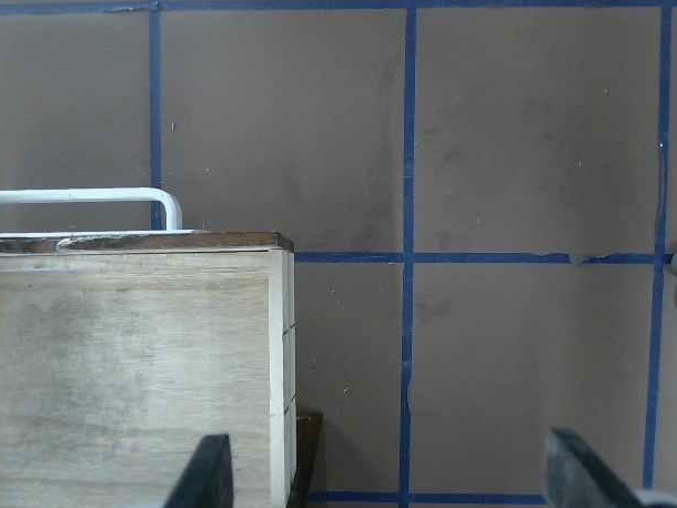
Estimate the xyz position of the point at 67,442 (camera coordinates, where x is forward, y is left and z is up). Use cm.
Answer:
(38.6, 20.3, -14.1)

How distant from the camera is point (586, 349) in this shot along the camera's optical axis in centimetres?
49.6

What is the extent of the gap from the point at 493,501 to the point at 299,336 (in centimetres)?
25.4

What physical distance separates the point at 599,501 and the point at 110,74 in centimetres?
52.7

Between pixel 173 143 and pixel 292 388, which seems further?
pixel 173 143

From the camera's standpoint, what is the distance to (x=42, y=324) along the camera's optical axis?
391 millimetres

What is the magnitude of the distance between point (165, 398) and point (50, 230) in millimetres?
239

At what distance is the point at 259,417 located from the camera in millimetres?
382

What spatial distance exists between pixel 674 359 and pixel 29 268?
0.58 metres

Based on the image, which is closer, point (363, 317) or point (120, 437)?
point (120, 437)

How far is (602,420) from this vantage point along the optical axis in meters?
0.50

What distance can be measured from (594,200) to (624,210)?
30mm

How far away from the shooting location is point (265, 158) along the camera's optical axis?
0.50 meters

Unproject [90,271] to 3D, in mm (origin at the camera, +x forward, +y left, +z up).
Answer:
(390, 187, -13)

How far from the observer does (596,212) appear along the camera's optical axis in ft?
1.60

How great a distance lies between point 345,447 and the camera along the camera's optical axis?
510mm

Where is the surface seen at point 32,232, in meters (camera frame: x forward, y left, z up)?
(0.511, 0.301, 0.021)

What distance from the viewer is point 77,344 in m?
0.39

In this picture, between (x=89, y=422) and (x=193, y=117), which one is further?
(x=193, y=117)

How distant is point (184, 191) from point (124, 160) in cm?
6.5

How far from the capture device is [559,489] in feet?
0.44
